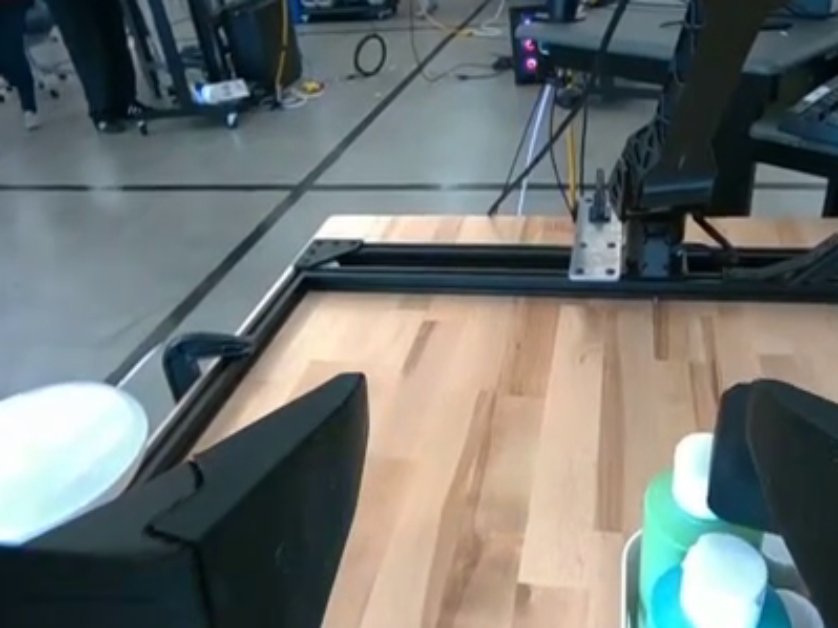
The bottle at (717,612) lies roughly 15.7 cm from the fingertips.
